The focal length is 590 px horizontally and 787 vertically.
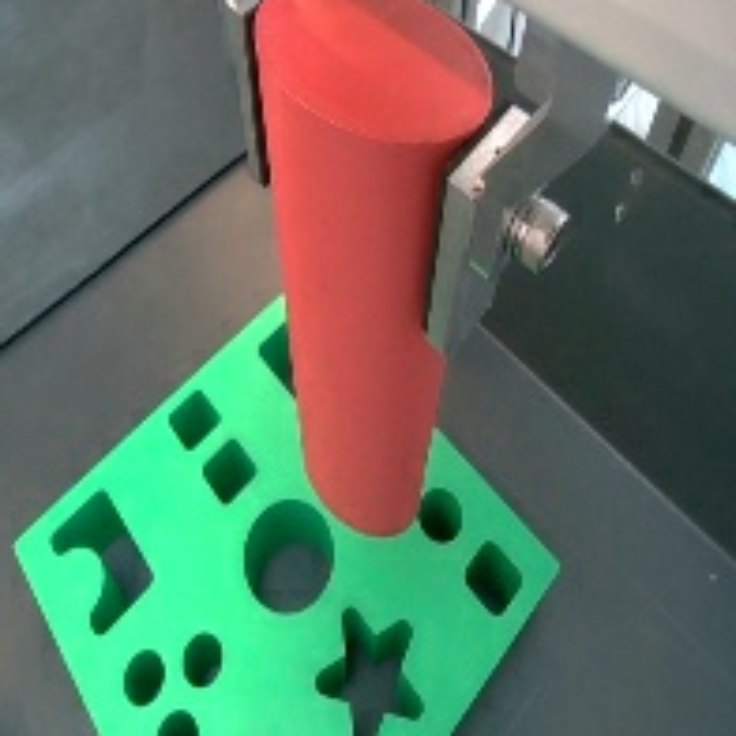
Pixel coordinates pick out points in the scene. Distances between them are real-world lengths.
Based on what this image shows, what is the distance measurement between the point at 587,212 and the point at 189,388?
27.0 cm

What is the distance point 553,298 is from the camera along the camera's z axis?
1.369 feet

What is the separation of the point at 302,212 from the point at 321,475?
0.277 feet

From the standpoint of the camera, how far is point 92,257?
48.7 cm

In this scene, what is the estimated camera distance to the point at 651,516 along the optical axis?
40.8 cm

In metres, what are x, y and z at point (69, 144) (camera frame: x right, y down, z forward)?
(-0.253, -0.142, 0.477)

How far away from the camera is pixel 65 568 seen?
328mm

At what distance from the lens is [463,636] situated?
0.321 meters

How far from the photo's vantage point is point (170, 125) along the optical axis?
523 mm

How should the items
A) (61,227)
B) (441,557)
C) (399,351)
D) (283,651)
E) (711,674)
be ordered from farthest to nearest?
(61,227)
(711,674)
(441,557)
(283,651)
(399,351)

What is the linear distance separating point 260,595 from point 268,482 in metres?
0.059

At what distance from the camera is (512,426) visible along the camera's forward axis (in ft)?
1.431

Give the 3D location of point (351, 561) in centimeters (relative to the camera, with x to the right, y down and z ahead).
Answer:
(-1.0, 8.3, 33.6)

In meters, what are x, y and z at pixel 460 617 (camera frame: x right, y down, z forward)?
(0.050, 0.102, 0.325)

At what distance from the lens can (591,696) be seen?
35.7cm

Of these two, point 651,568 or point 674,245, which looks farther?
point 651,568

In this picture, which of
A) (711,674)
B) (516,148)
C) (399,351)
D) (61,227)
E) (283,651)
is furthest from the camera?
(61,227)

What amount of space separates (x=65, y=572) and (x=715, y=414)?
0.393 meters

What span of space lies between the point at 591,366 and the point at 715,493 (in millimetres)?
95

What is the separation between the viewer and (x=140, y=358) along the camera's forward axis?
0.452 m

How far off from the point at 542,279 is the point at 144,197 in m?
0.342

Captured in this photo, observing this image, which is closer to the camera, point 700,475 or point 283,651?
point 283,651

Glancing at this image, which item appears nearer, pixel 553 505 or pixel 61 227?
pixel 553 505
